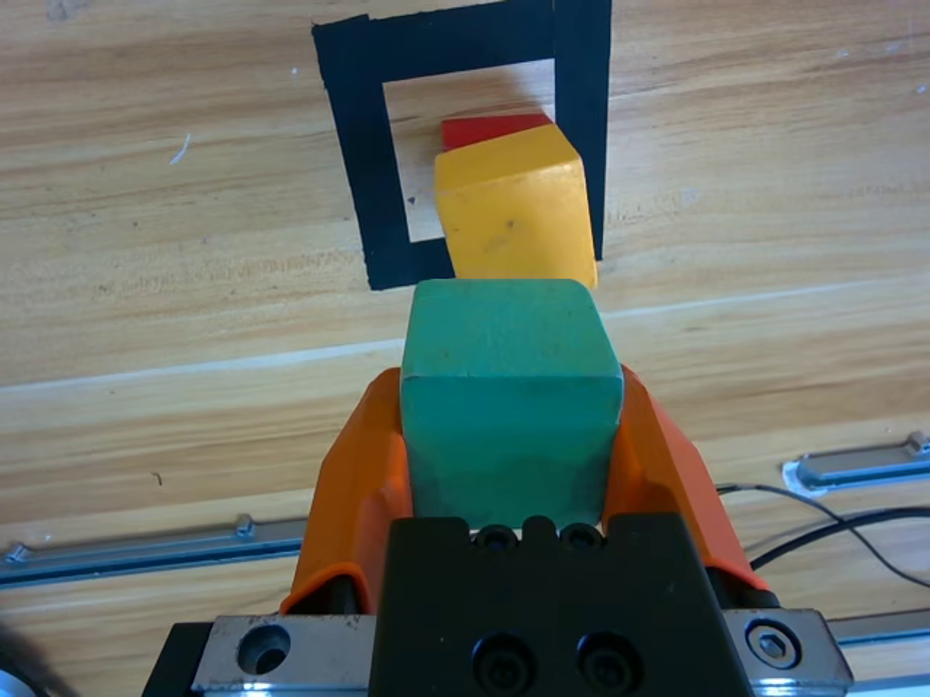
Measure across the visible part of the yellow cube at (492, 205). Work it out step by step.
Actual size ≈ 3.9 cm
Opposite edges: (438, 210), (586, 199)
Apparent size = √((586 - 438)² + (210 - 199)²) = 148 px
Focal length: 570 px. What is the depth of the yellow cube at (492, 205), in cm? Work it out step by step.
Distance = focal length × actual size / apparent size = 570 × 3.9 / 148 = 15.0 cm
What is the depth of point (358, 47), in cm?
19.7
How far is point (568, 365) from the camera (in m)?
0.104
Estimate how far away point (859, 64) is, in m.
0.209
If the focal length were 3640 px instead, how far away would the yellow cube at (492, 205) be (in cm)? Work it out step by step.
Distance = focal length × actual size / apparent size = 3640 × 3.9 / 148 = 95.9 cm
